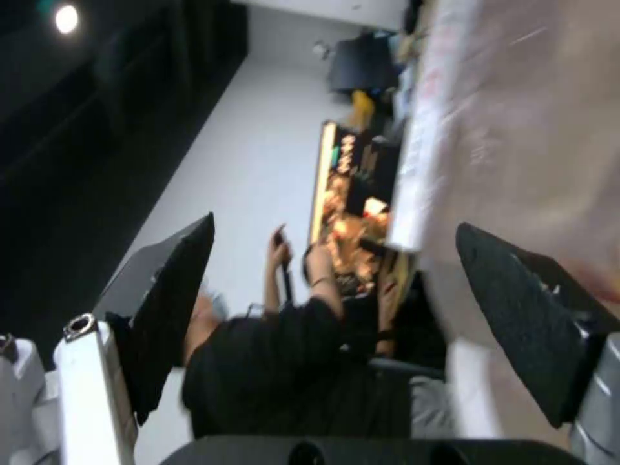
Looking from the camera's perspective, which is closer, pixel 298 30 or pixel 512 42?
pixel 512 42

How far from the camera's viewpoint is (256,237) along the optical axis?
356.9cm

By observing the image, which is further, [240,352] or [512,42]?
[240,352]

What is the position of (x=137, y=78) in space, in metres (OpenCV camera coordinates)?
(-2.172, -1.481, 3.959)

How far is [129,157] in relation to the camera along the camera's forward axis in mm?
3891

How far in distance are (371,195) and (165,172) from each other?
3.327 meters

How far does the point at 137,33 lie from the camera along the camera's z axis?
3.764 m

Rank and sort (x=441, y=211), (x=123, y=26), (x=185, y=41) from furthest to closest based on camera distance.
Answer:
(x=185, y=41) → (x=123, y=26) → (x=441, y=211)

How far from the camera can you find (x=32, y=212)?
2952mm

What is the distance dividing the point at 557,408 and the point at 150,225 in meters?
3.952

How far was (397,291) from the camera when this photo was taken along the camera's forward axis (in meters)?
1.451

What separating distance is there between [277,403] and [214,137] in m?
4.108

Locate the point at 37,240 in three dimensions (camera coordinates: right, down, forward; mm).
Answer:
(-2639, 47, 3024)

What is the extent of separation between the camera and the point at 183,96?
469.5cm

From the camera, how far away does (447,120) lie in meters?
0.305

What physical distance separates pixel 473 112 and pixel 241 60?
5.792m

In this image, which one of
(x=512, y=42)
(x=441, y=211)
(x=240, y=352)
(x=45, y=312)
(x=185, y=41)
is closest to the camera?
(x=512, y=42)

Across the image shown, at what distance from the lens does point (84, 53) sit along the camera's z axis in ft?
10.014

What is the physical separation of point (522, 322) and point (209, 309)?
1.027m

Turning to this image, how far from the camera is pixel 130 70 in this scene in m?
3.797

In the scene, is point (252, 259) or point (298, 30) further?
point (298, 30)

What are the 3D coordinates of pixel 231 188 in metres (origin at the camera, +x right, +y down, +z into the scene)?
(-0.975, -0.433, 3.949)

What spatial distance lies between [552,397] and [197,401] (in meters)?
0.849
